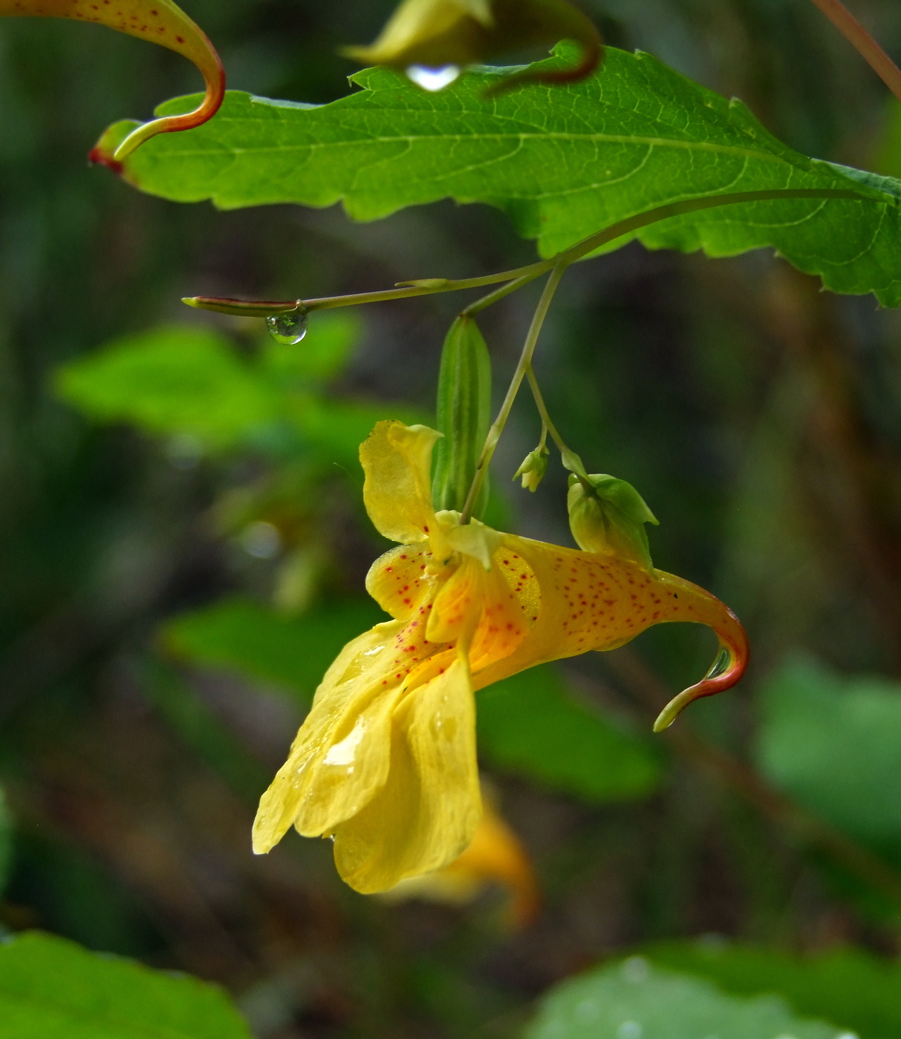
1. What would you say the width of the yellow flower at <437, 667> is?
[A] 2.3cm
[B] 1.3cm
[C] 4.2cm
[A]
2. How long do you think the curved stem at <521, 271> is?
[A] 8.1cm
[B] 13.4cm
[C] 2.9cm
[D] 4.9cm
[D]
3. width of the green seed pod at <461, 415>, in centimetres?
0.4cm.
